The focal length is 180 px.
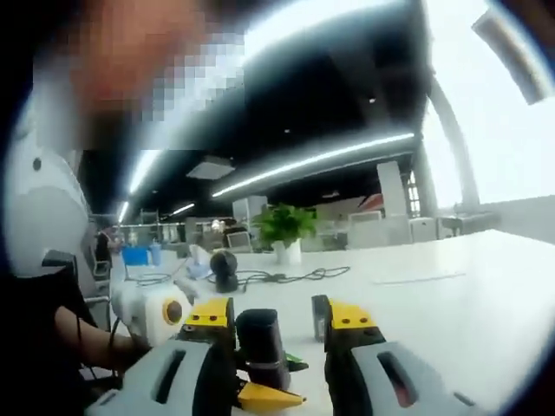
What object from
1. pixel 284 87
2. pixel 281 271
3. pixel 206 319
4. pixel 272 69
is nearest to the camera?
pixel 206 319

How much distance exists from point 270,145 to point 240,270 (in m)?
3.046

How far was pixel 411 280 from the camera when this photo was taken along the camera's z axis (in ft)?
1.260

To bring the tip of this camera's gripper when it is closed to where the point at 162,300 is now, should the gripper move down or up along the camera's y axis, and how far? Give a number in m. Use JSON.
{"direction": "down", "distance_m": 0.025}

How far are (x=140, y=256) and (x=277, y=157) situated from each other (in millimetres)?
3417

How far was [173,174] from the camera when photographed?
3.822m

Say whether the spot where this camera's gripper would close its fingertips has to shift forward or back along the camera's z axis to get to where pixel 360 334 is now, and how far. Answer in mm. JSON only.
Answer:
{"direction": "back", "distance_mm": 64}

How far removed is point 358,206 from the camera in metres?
4.740

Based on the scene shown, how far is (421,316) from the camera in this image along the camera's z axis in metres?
0.212

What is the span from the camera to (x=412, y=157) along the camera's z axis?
3832mm

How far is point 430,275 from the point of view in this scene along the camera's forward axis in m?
0.364

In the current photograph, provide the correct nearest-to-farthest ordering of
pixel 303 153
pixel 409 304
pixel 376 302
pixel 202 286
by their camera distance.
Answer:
pixel 409 304
pixel 376 302
pixel 202 286
pixel 303 153

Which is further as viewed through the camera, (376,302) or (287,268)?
(287,268)

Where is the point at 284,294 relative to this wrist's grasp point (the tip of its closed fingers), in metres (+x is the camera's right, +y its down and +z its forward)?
(-0.014, 0.181, 0.373)

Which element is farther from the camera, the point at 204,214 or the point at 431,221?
the point at 204,214

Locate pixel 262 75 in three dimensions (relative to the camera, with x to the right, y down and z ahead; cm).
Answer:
(-28.9, -168.8, 177.7)

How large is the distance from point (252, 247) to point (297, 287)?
10.520ft

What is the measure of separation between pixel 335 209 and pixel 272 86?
3736mm

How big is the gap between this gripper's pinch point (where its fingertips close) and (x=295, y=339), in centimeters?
20.7

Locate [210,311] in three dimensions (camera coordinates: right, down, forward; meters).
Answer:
(-0.044, 0.057, 0.090)

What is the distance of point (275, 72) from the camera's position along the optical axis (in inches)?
68.75

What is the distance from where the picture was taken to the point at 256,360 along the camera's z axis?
0.097 metres

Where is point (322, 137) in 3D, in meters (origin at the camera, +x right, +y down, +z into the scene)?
(0.702, -1.474, 3.302)

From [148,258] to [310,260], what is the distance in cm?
117.1

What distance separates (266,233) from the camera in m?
0.899

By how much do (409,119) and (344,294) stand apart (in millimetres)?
3685

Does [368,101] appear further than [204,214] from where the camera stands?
No
